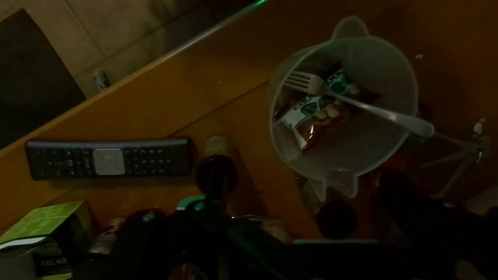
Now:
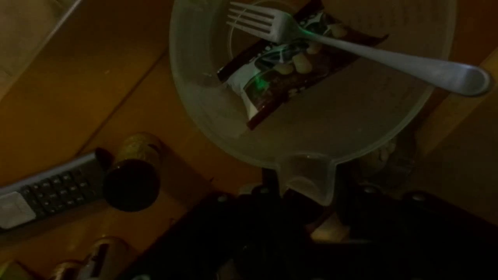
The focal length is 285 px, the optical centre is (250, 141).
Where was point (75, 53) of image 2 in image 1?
[203, 60]
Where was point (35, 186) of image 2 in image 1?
[135, 149]
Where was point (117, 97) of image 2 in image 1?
[218, 103]
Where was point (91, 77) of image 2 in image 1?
[206, 81]
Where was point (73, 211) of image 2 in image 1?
[146, 179]
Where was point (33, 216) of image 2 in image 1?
[122, 172]
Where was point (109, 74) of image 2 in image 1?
[220, 84]
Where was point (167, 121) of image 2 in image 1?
[247, 133]
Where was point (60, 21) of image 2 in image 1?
[203, 35]
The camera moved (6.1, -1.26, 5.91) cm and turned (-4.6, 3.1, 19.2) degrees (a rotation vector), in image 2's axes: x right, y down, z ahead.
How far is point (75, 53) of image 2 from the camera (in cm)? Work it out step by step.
Match in image 1: (203, 60)
Lens distortion: small
Corrected for the turn = (203, 60) rotated by (4.6, -3.1, -19.2) degrees = (157, 57)
Disparity in x = 157 - 75 = 82 px
Pixels from centre = 157 - 250 = -93 px
Depth = (focal length * move right - pixels from centre * move ahead) / disparity = (285 * 6.1 - (-93) * 5.91) / 82 = (1738.5 - (-549.63)) / 82 = 2288.13 / 82 = 27.9 cm
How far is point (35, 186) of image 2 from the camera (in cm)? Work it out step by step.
Match in image 1: (135, 149)
Lens distortion: small
Corrected for the turn = (135, 149) rotated by (4.6, -3.1, -19.2) degrees = (123, 167)
Disparity in x = 123 - 35 = 88 px
Pixels from centre = 123 - 250 = -127 px
Depth = (focal length * move right - pixels from centre * move ahead) / disparity = (285 * 6.1 - (-127) * 5.91) / 88 = (1738.5 - (-750.57)) / 88 = 2489.07 / 88 = 28.3 cm
